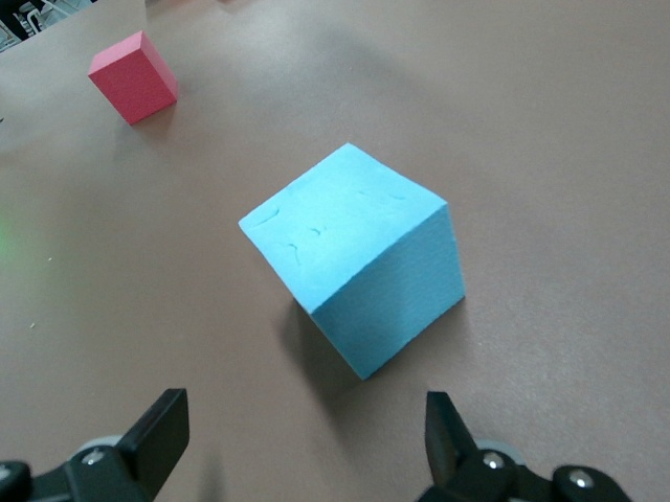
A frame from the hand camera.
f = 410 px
The top blue block is on the left or the right of the end effector?
Answer:
Easy: right.
